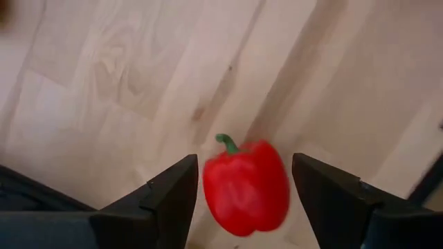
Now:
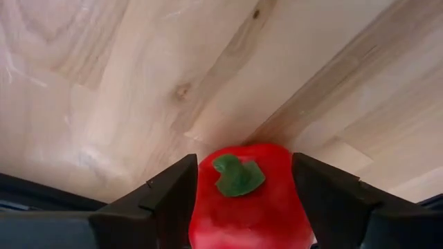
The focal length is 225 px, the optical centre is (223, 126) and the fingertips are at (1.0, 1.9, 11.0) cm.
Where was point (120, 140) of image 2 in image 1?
[160, 156]
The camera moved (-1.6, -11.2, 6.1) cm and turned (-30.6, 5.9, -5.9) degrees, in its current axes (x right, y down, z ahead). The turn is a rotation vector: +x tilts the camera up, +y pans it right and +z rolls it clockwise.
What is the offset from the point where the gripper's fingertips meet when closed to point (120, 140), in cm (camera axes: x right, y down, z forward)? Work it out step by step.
Same point in image 1: (160, 156)
Lens distortion: small
With the camera's turn undone = (160, 156) rotated by (30.6, -5.9, 5.9) degrees = (131, 20)
Shift in y = 20 − 140 = -120 px
Pixels from centre = 20 − 126 = -106 px
Depth = (focal length × move down − pixels from centre × move ahead) / shift = (225 × (-11.2) − (-106) × 6.1) / (-120) = (-2520 − (-646.6)) / (-120) = -1873.4 / (-120) = 15.6 cm
Right of the camera = (x − centre x) × depth / focal length = (120 − 223) × 15.6 / 225 = -7.1 cm
Down from the camera = (y − centre y) × depth / focal length = (140 − 126) × 15.6 / 225 = 1.0 cm
From the fingertips = (right, down, depth) − fingertips = (-7.1, 1.0, 15.6) − (1.0, 1.9, 11.0) = (-8.1, -0.9, 4.6) cm
Is that point where the fingertips would close? no
